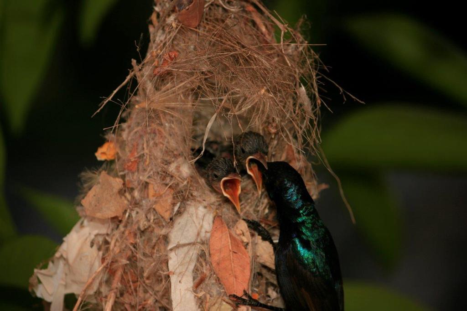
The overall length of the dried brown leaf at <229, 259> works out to 3 cm.
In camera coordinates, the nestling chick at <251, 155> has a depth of 26 cm.
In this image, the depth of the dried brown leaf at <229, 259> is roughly 24 cm.
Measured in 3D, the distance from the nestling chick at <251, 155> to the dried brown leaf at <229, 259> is 4 cm.
